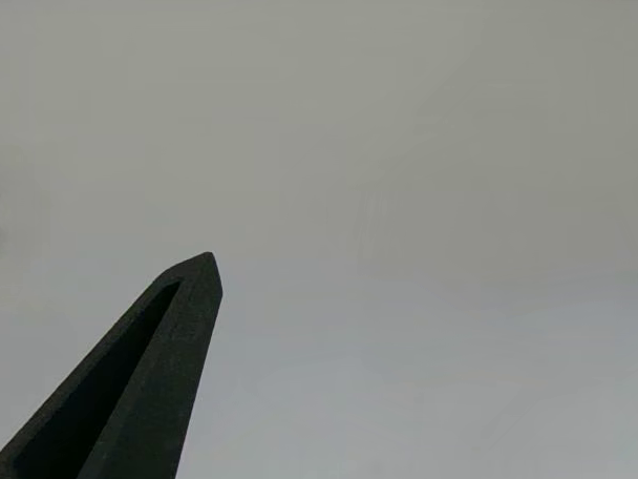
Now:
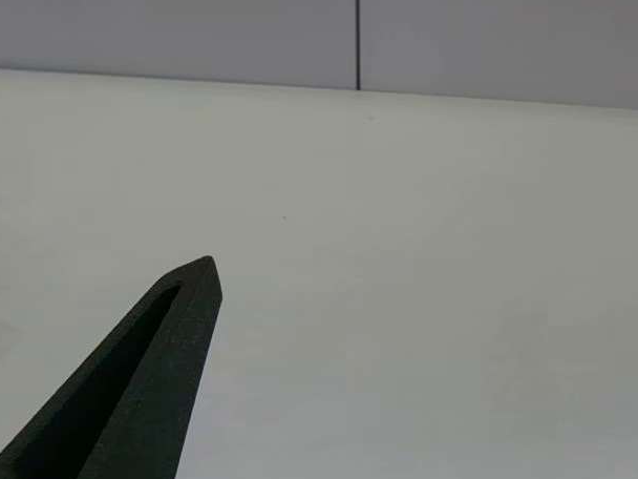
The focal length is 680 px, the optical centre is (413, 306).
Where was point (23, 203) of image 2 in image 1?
[10, 110]
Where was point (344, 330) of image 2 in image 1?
[323, 214]
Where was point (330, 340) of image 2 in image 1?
[311, 224]
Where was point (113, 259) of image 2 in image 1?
[105, 161]
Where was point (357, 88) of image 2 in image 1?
out of view
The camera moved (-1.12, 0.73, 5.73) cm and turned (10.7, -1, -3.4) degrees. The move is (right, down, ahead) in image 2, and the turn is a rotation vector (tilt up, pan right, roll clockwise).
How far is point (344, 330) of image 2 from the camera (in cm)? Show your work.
Same point in image 1: (323, 214)
Lens distortion: small
With the camera's turn undone = (323, 214) rotated by (-10.7, 1, 3.4) degrees = (338, 337)
Disparity in y = 337 − 330 = 7 px, too small to triangulate
Depth by eye ≈ 44.4 cm
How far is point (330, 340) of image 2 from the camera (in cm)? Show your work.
Same point in image 1: (311, 224)
Lens distortion: small
With the camera's turn undone = (311, 224) rotated by (-10.7, 1, 3.4) degrees = (325, 346)
Disparity in y = 346 − 340 = 6 px, too small to triangulate
Depth by eye ≈ 43.6 cm
